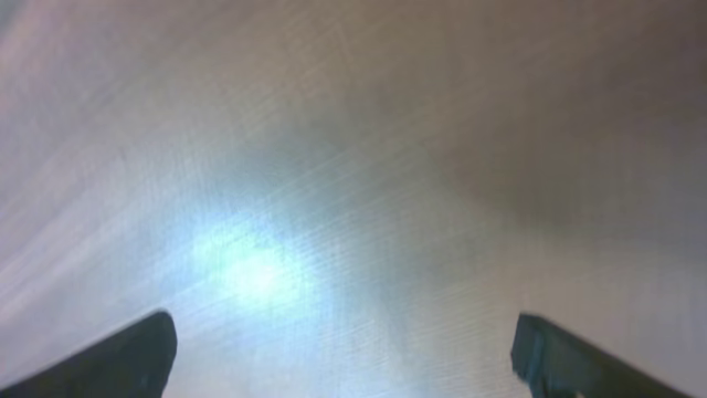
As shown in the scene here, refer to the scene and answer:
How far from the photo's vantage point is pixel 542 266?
0.486 feet

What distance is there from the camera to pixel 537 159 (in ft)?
0.478

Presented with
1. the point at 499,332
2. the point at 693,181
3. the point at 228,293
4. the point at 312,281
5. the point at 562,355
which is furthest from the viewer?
the point at 228,293

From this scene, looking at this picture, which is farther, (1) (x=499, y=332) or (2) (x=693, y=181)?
(1) (x=499, y=332)

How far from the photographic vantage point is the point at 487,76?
15.0 cm

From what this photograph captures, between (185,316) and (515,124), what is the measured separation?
0.708 feet

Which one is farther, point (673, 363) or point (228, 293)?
point (228, 293)

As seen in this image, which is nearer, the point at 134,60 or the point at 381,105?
the point at 381,105

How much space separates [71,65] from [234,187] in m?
0.155

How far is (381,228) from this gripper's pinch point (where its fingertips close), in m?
0.082

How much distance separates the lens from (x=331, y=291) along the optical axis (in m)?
0.185

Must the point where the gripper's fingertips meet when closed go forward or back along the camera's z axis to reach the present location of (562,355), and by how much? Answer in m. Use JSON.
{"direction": "back", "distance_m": 0.019}

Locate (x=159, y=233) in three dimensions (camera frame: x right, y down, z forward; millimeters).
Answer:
(-120, 23, 226)

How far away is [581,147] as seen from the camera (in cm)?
13.9

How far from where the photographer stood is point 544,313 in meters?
0.150

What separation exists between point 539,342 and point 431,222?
82mm

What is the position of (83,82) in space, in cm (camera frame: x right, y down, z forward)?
(-17.9, -7.8, 23.8)

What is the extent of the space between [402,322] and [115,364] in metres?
0.128

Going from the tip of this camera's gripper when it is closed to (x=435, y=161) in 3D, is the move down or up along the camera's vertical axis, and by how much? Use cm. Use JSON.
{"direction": "up", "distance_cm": 5.1}

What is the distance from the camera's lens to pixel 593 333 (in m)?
0.144

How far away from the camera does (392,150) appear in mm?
167

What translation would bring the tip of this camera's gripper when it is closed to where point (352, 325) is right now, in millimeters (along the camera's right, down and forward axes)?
(2, 30, 88)

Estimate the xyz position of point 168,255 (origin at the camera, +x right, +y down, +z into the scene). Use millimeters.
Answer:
(-114, 36, 225)

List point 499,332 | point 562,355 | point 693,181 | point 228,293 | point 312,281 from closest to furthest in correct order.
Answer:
point 562,355 < point 693,181 < point 499,332 < point 312,281 < point 228,293

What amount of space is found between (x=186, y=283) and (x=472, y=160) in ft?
0.597

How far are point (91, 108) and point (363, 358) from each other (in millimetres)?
236

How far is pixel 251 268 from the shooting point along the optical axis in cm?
20.2
